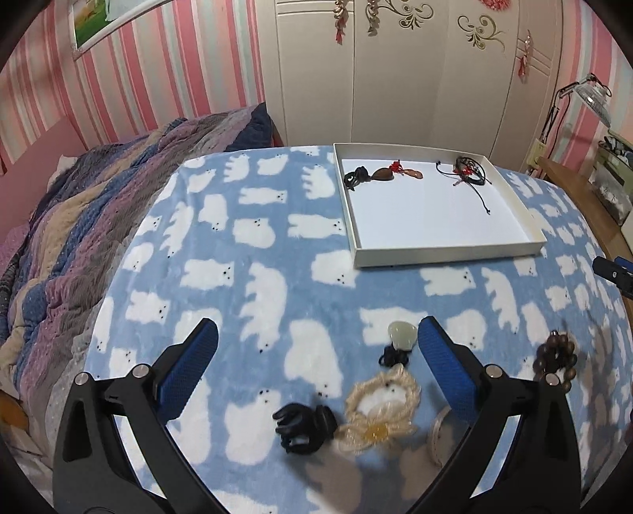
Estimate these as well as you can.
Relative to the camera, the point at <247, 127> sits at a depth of 39.6in.
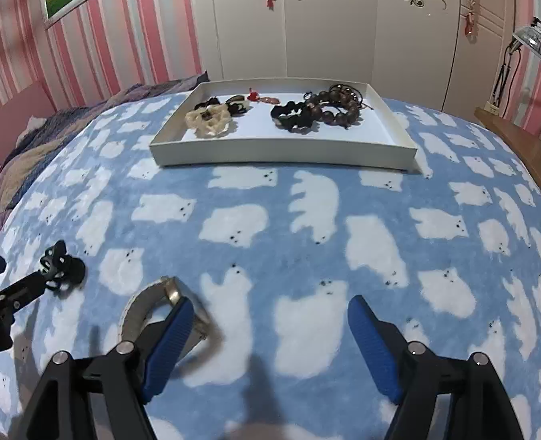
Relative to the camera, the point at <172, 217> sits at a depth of 9.4in.
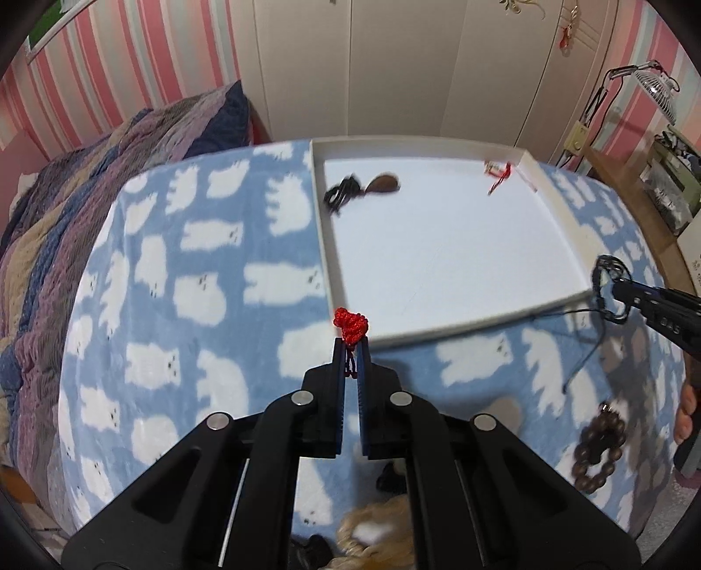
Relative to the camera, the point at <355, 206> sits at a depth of 11.2in.
